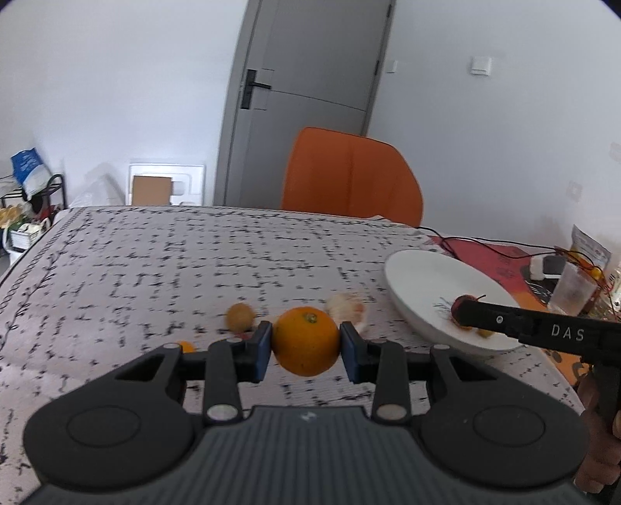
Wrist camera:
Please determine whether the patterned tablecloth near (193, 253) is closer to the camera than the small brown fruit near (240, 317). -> no
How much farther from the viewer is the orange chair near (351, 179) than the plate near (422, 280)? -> 46.2cm
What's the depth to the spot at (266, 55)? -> 129.5cm
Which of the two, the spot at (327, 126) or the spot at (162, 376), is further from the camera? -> the spot at (327, 126)
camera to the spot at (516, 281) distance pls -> 49.8cm
